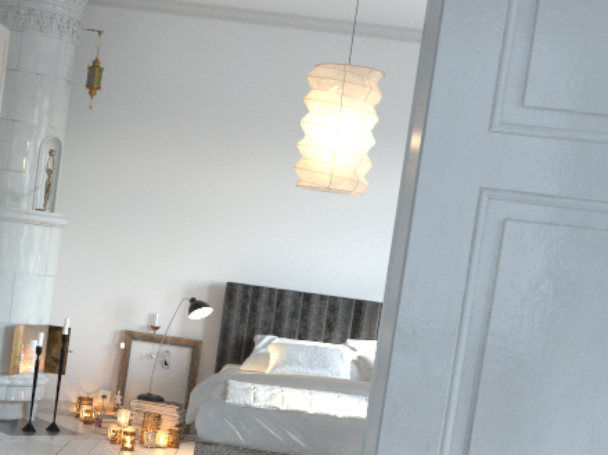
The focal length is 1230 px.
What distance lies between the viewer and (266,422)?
6.01m

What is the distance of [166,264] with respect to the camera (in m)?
8.20

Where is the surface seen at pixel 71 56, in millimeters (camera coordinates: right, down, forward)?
(-1463, -1082, 7730)

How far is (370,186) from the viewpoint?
824 cm

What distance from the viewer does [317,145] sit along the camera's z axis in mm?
5309

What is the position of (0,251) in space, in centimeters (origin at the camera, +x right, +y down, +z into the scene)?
(-186, 14, 741)

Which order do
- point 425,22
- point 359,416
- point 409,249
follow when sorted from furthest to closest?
point 359,416 > point 425,22 > point 409,249

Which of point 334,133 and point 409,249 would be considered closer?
point 409,249

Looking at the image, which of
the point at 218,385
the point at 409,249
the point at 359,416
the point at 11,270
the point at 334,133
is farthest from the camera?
the point at 11,270

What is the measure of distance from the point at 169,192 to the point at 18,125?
3.91ft

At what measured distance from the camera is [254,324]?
8047 millimetres

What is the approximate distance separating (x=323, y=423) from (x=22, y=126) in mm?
2831

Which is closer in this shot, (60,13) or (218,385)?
(218,385)

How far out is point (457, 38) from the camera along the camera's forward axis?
2.57 metres

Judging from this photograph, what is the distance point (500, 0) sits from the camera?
2.56 metres

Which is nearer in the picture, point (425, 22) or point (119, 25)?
point (425, 22)

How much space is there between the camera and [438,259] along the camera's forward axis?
8.38 ft

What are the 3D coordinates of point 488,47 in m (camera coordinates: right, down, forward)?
(0.36, -0.36, 2.56)

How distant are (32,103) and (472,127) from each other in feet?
17.6

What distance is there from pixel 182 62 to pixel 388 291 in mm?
5559

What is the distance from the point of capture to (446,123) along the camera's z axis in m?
2.56

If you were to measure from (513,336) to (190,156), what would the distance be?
5.85 metres

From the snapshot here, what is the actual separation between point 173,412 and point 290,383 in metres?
1.23
